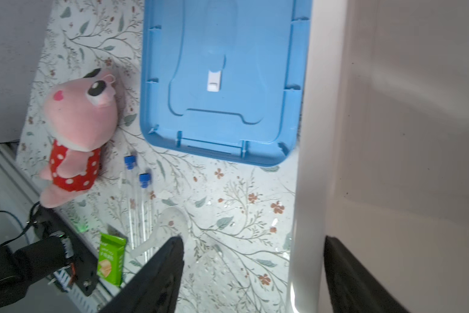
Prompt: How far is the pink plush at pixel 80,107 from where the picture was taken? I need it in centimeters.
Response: 28.0 centimeters

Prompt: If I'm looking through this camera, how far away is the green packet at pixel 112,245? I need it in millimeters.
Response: 348 millimeters

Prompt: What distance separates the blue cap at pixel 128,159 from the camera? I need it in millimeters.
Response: 332 millimeters

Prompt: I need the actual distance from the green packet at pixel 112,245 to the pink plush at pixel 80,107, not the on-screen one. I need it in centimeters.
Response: 22.6 centimeters

